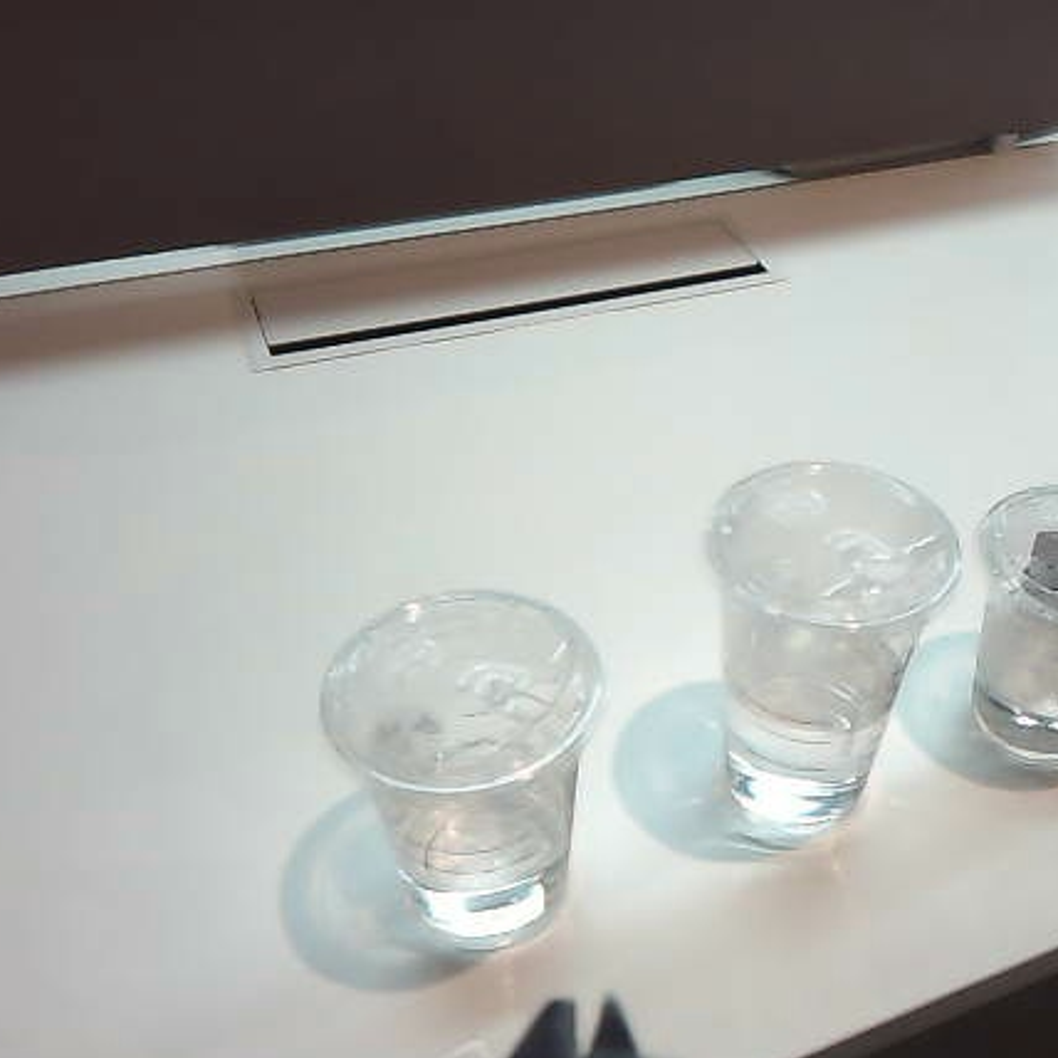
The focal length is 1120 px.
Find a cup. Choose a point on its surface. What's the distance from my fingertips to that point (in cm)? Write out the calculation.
Where the fingertips would meet: pixel (583, 1045), depth ≈ 9.5 cm
Cup: pixel (461, 703), depth ≈ 38.6 cm
Forward = object depth - fingertip depth = 38.6 - 9.5 = 29.1 cm
Right of the fingertips ≈ -7.1 cm
Down from the fingertips ≈ -0.1 cm
Distance = √(forward² + right² + down²) = √(29.1² + (-7.1)² + (-0.1)²) = 30.0 cm
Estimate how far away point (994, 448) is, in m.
0.721
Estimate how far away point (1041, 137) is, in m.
1.104
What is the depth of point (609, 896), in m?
0.471
